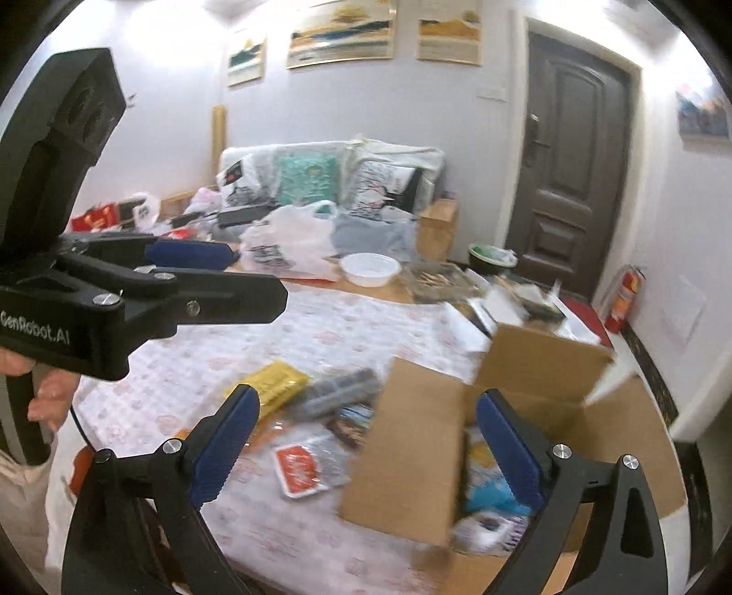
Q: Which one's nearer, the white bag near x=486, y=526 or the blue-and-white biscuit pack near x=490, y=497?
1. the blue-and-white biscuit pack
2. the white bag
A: 2. the white bag
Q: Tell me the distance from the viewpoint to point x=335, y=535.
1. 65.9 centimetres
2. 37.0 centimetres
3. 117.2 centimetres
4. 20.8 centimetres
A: 4. 20.8 centimetres
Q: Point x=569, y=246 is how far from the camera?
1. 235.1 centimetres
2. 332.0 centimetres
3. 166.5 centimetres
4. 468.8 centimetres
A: 3. 166.5 centimetres
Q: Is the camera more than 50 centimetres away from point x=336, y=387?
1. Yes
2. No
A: 2. No
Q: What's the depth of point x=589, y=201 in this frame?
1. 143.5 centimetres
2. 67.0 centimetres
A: 1. 143.5 centimetres
